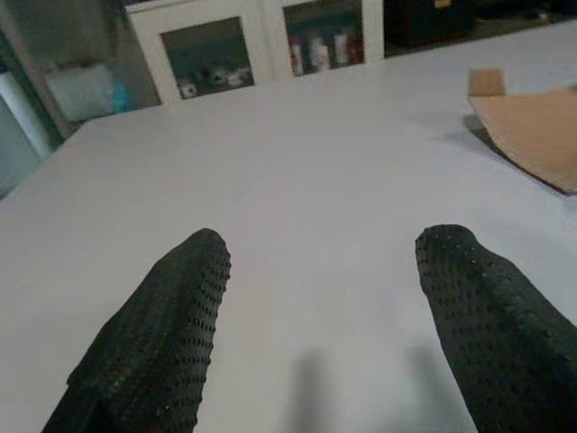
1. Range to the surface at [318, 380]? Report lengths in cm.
19.2cm.
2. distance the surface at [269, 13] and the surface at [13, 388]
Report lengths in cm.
102.5cm.
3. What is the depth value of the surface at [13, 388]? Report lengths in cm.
22.5cm.
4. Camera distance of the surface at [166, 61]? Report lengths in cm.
103.6cm.
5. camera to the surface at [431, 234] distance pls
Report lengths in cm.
9.3cm.
